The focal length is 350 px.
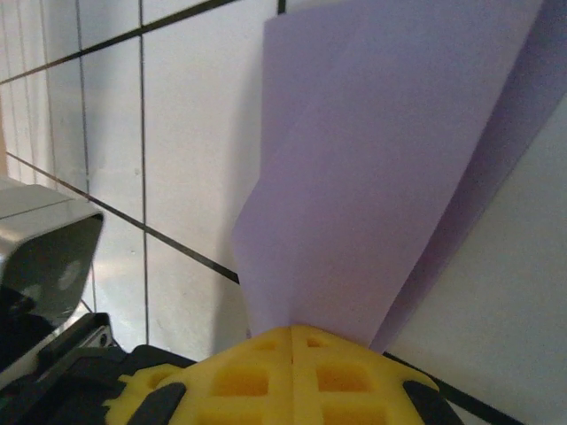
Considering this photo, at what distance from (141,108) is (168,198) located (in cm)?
5.1

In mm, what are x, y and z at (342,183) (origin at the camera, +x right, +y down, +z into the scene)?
(14, -8, 82)

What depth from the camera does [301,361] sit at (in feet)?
0.231

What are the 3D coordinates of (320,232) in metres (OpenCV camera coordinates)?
(0.009, 0.004, 0.084)

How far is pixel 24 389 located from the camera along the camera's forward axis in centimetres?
11.5

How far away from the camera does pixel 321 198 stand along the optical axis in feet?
0.278

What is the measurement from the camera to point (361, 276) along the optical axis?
0.263 feet

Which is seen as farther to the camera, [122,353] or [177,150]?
[177,150]

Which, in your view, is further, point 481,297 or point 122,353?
point 122,353

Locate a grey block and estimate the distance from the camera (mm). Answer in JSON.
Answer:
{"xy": [44, 257], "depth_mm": 94}

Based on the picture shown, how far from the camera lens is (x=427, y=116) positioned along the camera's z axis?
71 mm

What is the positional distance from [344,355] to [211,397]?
1.11 inches

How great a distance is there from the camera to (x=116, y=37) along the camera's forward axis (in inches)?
7.56

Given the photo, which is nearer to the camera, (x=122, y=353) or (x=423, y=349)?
(x=423, y=349)

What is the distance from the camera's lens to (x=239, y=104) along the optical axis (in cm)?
12.2

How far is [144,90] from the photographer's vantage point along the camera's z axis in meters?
0.175

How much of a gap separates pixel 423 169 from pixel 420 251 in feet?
0.056

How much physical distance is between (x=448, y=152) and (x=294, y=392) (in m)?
0.054
